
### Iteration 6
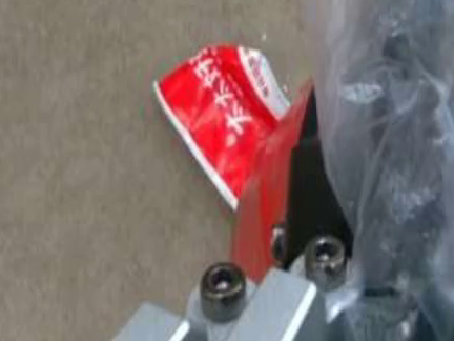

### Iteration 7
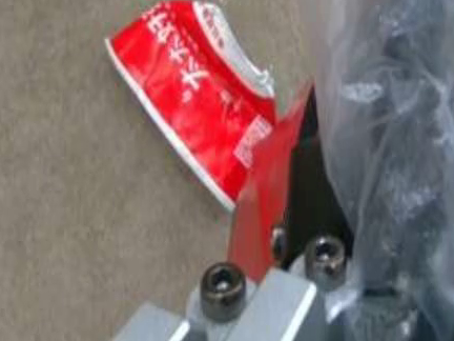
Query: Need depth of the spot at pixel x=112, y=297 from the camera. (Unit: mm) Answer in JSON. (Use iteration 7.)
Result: {"estimate_mm": 471}

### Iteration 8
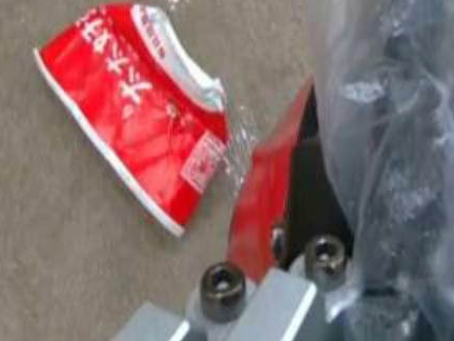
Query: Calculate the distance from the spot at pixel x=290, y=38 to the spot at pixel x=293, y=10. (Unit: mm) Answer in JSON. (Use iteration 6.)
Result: {"estimate_mm": 25}
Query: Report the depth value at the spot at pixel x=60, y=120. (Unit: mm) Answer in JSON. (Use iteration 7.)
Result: {"estimate_mm": 499}
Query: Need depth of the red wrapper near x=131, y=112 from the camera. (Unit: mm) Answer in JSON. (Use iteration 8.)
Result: {"estimate_mm": 452}
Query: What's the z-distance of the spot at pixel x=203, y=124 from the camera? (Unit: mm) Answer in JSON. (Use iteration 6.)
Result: {"estimate_mm": 506}
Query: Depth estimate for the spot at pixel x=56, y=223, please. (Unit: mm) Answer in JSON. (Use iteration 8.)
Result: {"estimate_mm": 452}
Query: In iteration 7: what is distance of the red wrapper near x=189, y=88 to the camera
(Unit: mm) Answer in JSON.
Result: {"estimate_mm": 492}
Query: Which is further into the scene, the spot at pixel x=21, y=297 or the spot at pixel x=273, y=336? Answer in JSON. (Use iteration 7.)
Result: {"estimate": "spot at pixel x=21, y=297"}
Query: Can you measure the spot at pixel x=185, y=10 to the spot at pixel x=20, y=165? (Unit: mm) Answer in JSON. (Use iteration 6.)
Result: {"estimate_mm": 195}
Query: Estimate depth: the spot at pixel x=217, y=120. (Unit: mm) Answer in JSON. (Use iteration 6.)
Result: {"estimate_mm": 505}
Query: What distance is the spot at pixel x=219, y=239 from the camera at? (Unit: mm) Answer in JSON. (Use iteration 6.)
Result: {"estimate_mm": 506}
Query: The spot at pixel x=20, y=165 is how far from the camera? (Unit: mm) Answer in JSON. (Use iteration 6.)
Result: {"estimate_mm": 507}
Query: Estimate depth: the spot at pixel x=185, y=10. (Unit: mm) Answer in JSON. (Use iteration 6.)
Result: {"estimate_mm": 556}
